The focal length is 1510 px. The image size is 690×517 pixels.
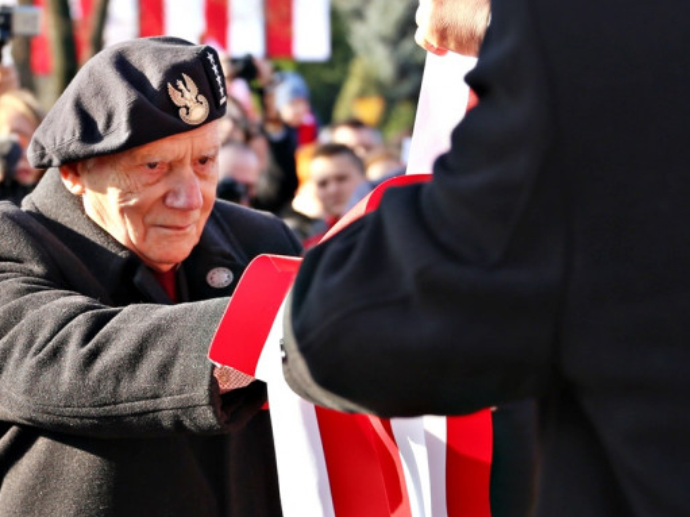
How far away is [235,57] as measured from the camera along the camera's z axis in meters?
9.58

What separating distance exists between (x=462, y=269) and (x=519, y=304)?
0.06 m

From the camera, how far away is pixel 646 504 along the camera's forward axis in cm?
149

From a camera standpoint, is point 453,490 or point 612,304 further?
point 453,490

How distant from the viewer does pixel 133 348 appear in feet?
7.60

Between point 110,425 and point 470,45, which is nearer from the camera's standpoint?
point 470,45

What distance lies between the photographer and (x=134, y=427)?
2.34 meters

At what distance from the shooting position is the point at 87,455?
2.62m

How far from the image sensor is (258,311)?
2.16 meters

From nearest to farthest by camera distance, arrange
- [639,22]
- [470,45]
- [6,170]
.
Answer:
[639,22]
[470,45]
[6,170]

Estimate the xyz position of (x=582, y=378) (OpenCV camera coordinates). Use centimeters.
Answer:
(23, 12, 149)

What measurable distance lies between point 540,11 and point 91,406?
120 centimetres

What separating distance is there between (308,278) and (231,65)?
7.89 meters

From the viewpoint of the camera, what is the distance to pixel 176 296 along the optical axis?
2.91 metres

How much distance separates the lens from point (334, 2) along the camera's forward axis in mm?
61256

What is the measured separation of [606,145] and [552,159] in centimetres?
5

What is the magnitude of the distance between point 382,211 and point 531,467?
43.4 inches

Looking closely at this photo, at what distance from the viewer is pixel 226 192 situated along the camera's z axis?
7.35 metres

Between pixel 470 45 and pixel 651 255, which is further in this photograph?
pixel 470 45

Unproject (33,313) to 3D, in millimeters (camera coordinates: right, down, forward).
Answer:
(-520, 92, 2494)

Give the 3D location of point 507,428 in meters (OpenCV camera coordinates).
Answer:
(0.27, 0.28, 2.54)

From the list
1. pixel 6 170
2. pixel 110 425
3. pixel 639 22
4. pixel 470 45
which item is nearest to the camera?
pixel 639 22

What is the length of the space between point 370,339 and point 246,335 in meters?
0.67
